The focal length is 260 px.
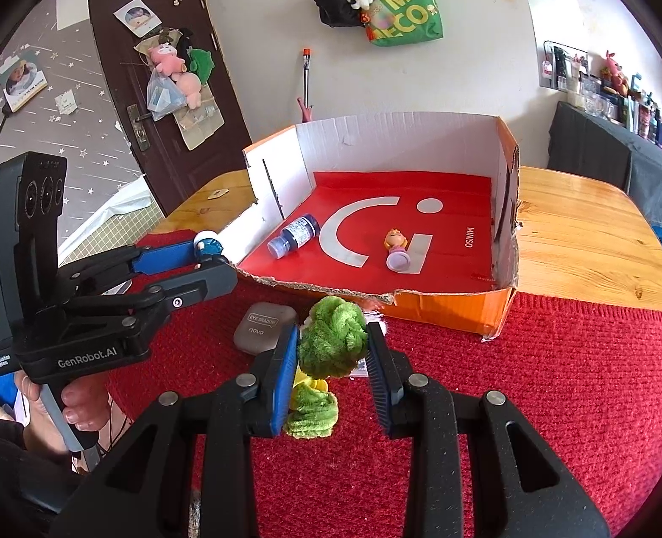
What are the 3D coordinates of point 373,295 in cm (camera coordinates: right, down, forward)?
(2.5, 1.5, 15.2)

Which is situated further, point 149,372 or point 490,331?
point 149,372

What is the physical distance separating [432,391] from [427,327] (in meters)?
0.122

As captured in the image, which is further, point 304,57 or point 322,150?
point 304,57

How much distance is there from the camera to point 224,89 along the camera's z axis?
130.7 centimetres

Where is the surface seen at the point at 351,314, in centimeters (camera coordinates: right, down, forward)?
(0.9, 1.9, 11.1)

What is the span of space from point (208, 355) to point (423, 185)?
31.3cm

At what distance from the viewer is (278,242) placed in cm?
26.9

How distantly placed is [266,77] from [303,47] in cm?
33.2

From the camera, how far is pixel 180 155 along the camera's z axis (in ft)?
3.799

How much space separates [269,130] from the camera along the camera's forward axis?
62.17 inches

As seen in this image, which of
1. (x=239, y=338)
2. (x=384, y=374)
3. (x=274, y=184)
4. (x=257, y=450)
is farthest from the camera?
(x=274, y=184)

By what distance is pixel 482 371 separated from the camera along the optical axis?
14.5cm

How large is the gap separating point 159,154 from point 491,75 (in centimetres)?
166.6

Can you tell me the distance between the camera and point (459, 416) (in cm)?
6.2

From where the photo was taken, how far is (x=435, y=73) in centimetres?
91.6

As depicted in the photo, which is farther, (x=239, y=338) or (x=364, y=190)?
(x=364, y=190)

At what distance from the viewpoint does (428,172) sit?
297mm

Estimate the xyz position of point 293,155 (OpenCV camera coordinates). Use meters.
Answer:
(-0.053, -0.160, 0.344)

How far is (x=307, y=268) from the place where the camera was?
25.8cm

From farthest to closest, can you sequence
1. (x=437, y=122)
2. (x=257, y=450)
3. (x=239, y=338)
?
(x=437, y=122), (x=239, y=338), (x=257, y=450)

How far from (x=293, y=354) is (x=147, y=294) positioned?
0.075 metres

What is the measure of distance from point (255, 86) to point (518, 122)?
156.2cm
